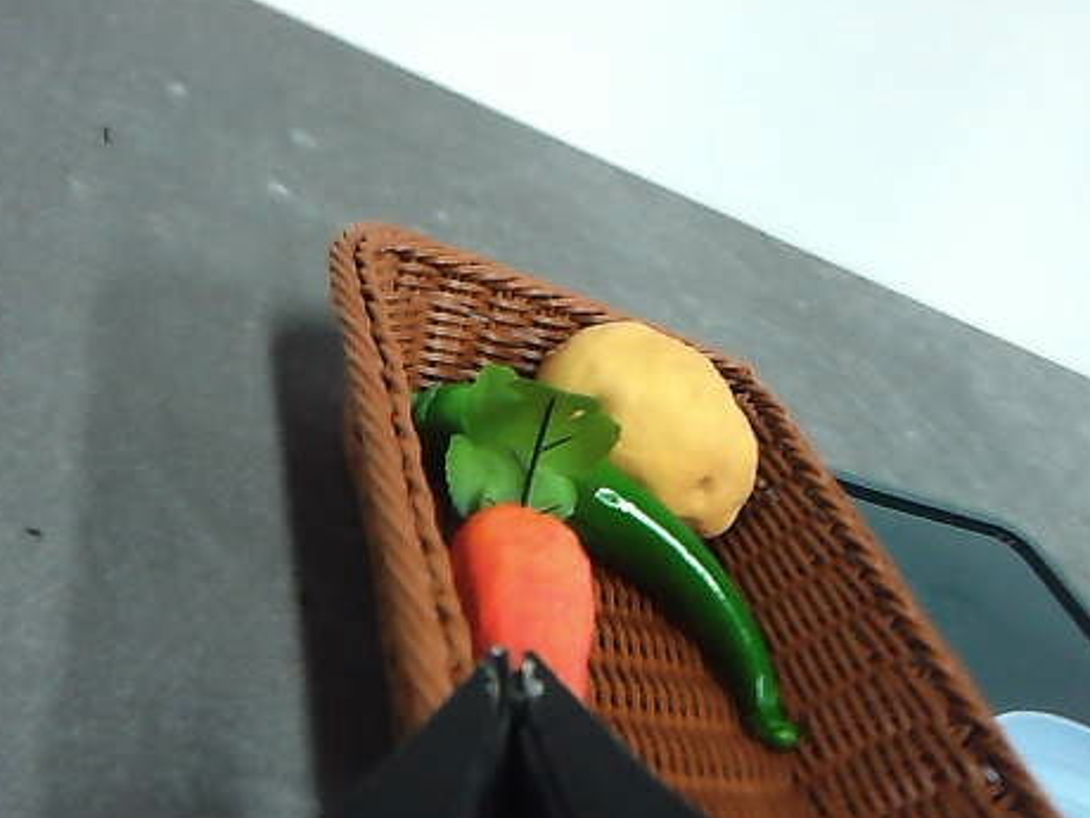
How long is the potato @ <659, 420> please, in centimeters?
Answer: about 9 cm
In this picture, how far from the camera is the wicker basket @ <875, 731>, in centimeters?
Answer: about 34 cm
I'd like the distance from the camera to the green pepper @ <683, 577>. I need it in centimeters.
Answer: about 36 cm
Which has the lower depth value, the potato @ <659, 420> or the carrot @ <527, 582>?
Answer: the carrot
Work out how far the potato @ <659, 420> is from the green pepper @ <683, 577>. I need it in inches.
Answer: about 2 in
